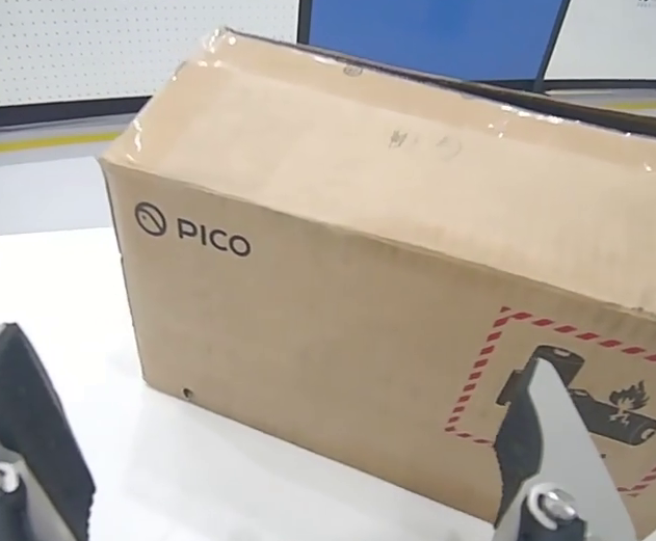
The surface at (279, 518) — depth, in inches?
10.4

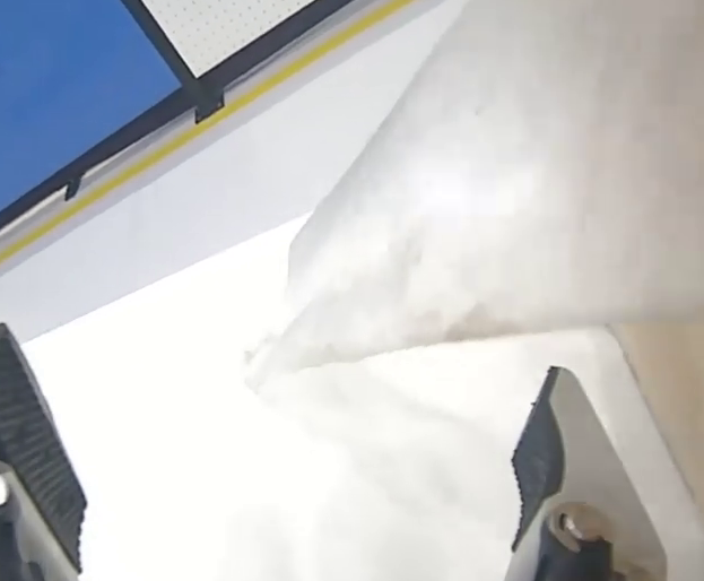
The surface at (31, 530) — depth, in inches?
3.0

